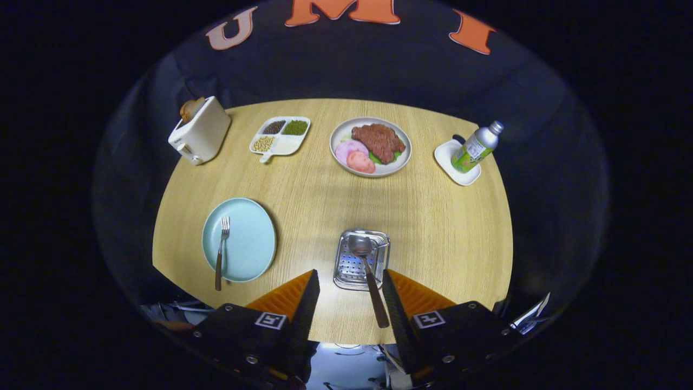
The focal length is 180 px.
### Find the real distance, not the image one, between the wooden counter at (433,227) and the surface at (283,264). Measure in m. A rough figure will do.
Around 0.32 m

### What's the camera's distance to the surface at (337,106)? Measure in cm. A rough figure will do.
Around 48 cm

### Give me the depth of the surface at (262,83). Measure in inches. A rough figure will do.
Around 19 in

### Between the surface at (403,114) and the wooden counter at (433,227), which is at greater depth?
The surface at (403,114)

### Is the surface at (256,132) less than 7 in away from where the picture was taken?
No

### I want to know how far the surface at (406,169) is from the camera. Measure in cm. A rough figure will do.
Around 40 cm

